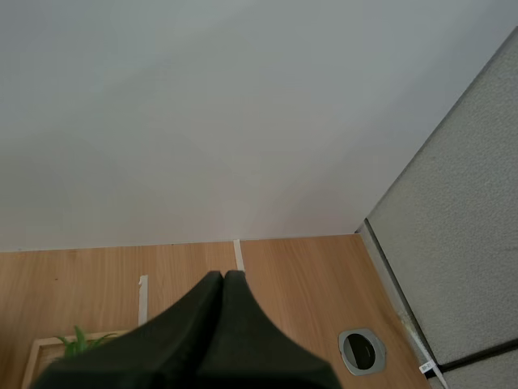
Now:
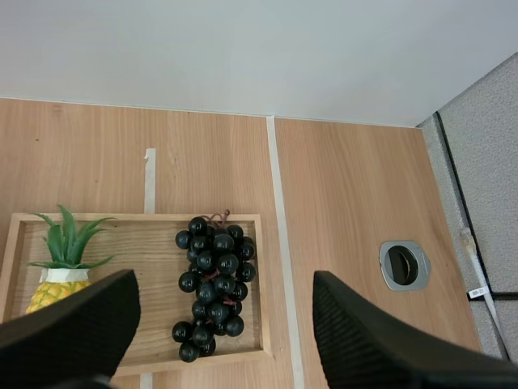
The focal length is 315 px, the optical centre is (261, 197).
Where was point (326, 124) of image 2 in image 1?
[281, 240]
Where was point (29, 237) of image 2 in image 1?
[44, 359]
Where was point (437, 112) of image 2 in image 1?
[366, 218]
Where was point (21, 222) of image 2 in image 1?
[40, 347]
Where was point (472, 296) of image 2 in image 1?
[423, 371]
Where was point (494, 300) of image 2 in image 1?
[443, 372]
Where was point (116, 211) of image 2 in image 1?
[115, 329]
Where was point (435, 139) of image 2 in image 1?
[370, 241]
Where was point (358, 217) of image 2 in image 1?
[315, 313]
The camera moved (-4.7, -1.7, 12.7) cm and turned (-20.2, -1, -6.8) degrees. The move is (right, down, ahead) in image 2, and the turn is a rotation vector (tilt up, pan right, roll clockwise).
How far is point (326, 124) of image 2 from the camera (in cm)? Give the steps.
In image 1: (281, 240)
Lens distortion: small
Corrected for the turn = (281, 240) rotated by (20.2, 1, 6.8) degrees = (288, 130)
Shift in x = 288 - 326 = -38 px
Pixels from centre = 288 - 261 = 27 px
Depth = (focal length · move right - pixels from centre · move ahead) / shift = (315 · (-4.7) - 27 · 12.7) / (-38) = (-1480.5 - 342.9) / (-38) = -1823.4 / (-38) = 48.0 cm
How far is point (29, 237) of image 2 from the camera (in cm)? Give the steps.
In image 1: (44, 359)
Lens distortion: small
Corrected for the turn = (44, 359) rotated by (20.2, 1, 6.8) degrees = (62, 212)
Shift in x = 62 - 29 = 33 px
Pixels from centre = 62 - 261 = -199 px
Depth = (focal length · move right - pixels from centre · move ahead) / shift = (315 · (-4.7) - (-199) · 12.7) / 33 = (-1480.5 - (-2527.3)) / 33 = 1046.8 / 33 = 31.7 cm
